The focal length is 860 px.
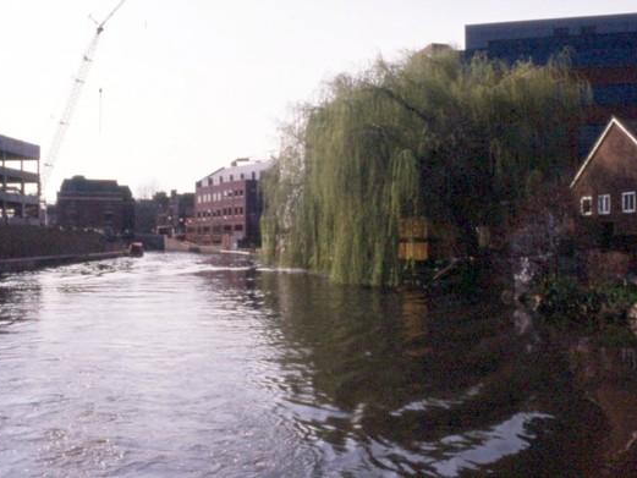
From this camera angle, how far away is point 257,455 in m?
9.85

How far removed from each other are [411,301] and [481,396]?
14.8m

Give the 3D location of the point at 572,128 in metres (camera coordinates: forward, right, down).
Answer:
(33.69, 10.04, -4.34)

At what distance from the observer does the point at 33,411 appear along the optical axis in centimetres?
1200

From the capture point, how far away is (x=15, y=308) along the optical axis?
1045 inches

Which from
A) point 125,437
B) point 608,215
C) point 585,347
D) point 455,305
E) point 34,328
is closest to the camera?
point 125,437

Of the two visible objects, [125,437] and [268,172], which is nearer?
[125,437]

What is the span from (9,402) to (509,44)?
1916 inches

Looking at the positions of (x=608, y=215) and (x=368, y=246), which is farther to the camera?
(x=608, y=215)

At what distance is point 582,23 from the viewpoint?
2530 inches

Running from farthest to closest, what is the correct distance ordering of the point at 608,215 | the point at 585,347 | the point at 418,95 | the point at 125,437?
the point at 608,215 → the point at 418,95 → the point at 585,347 → the point at 125,437

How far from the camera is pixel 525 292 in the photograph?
88.9ft

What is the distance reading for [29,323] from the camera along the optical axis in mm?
22468

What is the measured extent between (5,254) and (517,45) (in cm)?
3694

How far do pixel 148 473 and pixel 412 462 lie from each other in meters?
2.88

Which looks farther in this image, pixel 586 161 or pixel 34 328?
pixel 586 161

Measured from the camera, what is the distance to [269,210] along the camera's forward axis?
1581 inches

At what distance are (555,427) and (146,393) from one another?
20.2 feet

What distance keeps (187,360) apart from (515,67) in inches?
934

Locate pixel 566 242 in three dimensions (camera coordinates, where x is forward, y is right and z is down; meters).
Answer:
(26.25, 7.64, 0.11)

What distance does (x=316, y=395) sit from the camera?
1314 cm

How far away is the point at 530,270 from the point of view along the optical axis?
90.7 ft

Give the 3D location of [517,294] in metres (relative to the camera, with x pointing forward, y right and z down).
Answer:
(27.70, 6.47, 1.78)
